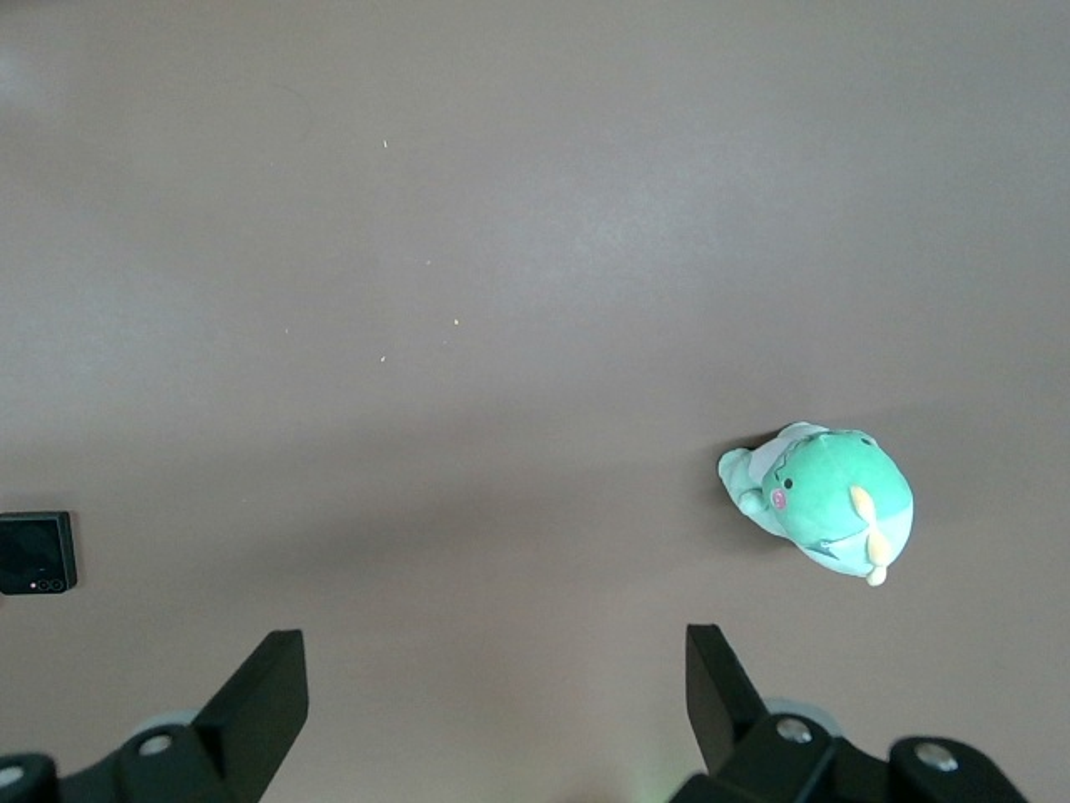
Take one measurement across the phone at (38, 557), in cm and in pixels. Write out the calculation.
Real size ≈ 8.7 cm
Edges: (38, 512), (38, 594)
Size in the image = 594 - 512 = 82 px
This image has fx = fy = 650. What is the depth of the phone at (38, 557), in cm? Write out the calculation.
Distance = focal length × real size / size in the image = 650 × 8.7 / 82 = 69.0 cm
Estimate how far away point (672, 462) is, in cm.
65.1
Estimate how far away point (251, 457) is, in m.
0.65
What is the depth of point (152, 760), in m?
0.10
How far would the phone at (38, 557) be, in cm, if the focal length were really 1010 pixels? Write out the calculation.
Distance = focal length × real size / size in the image = 1010 × 8.7 / 82 = 107.2 cm
